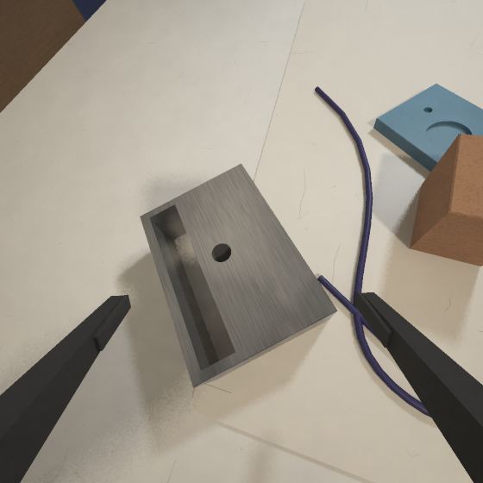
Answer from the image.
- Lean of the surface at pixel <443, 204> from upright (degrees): 0 degrees
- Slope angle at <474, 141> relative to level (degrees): 0 degrees
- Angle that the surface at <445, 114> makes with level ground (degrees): 0 degrees
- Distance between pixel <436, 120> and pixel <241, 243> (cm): 22 centimetres
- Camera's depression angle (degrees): 63 degrees
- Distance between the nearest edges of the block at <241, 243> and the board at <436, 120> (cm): 14 centimetres
